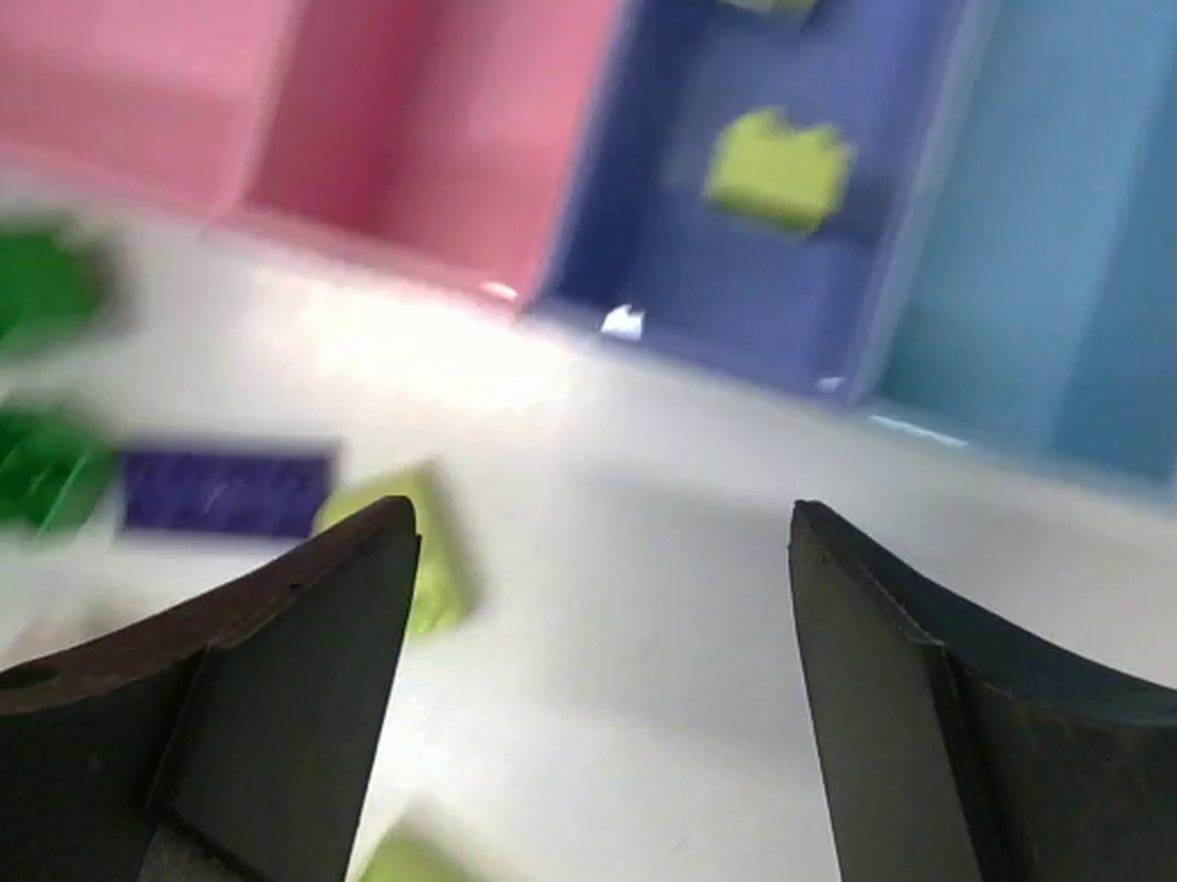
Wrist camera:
Does the pale yellow-green studded plastic brick at (778, 173) come in narrower than 0.5 inches? (Y/N) N
Versus the pale yellow-green studded plastic brick at (778, 173), is the dark purple-blue lego at (182, 487) further right or further left in the image? left
can you tell me if the pale yellow-green studded plastic brick at (778, 173) is down or up from the dark purple-blue lego at (182, 487) in the picture? up
In this gripper camera view, is the dark purple-blue lego at (182, 487) narrow enough to fit between fingers that open to 1.5 inches? (Y/N) Y
